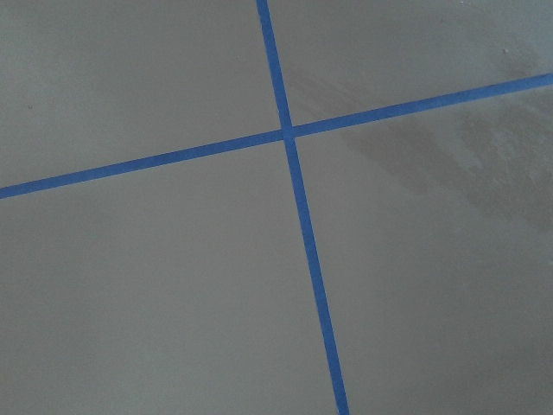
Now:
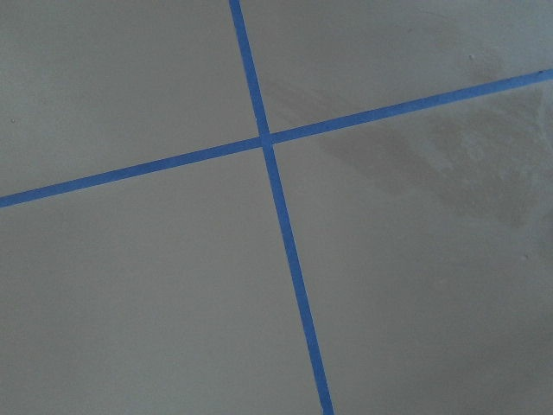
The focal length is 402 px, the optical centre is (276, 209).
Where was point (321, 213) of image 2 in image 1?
[343, 210]
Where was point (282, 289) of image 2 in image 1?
[300, 286]
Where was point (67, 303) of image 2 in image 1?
[82, 294]
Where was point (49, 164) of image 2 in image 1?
[66, 152]
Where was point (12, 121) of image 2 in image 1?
[29, 107]
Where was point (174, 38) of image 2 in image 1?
[196, 25]
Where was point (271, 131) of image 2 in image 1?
[294, 124]
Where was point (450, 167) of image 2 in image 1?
[479, 166]
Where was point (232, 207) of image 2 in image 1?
[252, 202]
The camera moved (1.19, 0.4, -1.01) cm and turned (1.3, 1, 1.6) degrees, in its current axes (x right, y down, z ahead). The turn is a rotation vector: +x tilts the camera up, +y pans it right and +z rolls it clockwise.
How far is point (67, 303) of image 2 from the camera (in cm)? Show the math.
Same point in image 1: (82, 294)
Lens distortion: small
With the camera's turn undone = (82, 294) rotated by (-1.3, -1, -1.6) degrees = (75, 310)
Shift in x = 75 - 67 = 8 px, too small to triangulate
Depth: about 37.8 cm
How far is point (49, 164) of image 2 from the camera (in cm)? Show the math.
Same point in image 1: (66, 152)
Lens distortion: small
With the camera's turn undone = (66, 152) rotated by (-1.3, -1, -1.6) degrees = (56, 167)
Shift in x = 56 - 49 = 7 px, too small to triangulate
Depth: about 38.4 cm
